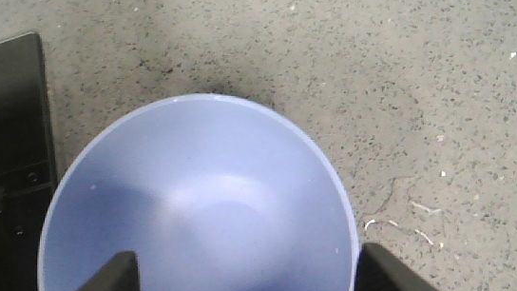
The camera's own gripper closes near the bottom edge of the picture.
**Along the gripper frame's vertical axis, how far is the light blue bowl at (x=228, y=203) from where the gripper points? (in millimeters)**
You'd move 55 mm down.

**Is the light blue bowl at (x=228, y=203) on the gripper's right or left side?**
Left, judging by the image.

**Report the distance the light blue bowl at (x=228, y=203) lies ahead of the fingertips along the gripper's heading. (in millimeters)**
Estimated 153 mm.

